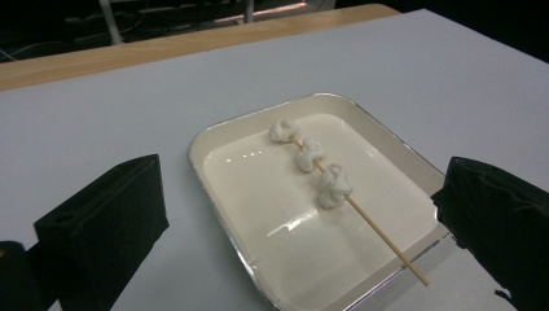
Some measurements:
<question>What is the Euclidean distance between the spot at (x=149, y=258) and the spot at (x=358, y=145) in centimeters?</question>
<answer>17.5 cm</answer>
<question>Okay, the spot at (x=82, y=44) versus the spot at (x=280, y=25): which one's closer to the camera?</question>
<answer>the spot at (x=280, y=25)</answer>
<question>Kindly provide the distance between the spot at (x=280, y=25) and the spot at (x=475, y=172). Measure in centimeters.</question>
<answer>41.7 cm</answer>
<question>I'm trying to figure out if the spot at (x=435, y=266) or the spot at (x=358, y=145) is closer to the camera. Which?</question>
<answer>the spot at (x=435, y=266)</answer>
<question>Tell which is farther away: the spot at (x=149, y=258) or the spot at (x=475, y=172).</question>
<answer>the spot at (x=149, y=258)</answer>
